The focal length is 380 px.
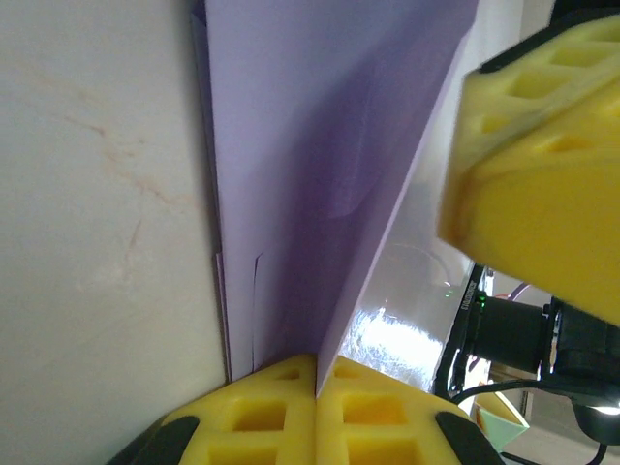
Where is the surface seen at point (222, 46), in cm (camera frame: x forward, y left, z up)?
(6.0, 1.4, 2.9)

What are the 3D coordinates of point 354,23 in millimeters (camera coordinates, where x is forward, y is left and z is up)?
(89, -10, 49)

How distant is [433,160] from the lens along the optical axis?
0.19 meters

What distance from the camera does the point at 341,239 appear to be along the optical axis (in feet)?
0.33

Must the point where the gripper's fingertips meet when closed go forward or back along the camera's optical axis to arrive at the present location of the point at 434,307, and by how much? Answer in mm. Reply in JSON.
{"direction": "forward", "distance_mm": 160}

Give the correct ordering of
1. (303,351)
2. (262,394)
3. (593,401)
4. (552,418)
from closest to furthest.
1. (262,394)
2. (303,351)
3. (593,401)
4. (552,418)

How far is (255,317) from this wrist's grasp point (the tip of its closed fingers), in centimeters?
2.5

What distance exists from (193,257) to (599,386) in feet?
1.15

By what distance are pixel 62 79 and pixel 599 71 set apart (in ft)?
0.27

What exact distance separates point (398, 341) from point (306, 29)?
0.15 m

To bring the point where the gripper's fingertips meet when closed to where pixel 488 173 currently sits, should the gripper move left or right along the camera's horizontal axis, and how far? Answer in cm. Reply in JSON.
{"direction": "right", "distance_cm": 2.4}

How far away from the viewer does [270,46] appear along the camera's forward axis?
0.226 ft

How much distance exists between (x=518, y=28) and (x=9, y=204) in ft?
1.62

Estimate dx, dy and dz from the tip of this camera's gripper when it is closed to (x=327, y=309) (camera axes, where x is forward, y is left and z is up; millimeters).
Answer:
(5, -3, 15)

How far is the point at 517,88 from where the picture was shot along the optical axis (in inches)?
2.93

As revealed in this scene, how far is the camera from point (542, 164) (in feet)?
0.17

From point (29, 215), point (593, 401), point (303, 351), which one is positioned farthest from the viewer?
point (593, 401)

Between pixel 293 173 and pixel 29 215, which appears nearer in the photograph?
pixel 29 215

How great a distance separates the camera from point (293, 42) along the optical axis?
0.07 meters

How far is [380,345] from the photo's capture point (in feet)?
0.54

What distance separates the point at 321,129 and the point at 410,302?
0.447 ft

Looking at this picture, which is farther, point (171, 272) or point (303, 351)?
point (303, 351)

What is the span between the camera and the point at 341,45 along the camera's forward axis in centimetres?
8.7

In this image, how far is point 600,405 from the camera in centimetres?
29.7

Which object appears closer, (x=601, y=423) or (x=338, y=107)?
(x=338, y=107)

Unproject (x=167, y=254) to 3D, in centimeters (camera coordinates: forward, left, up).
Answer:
(6.1, 2.3, -0.4)
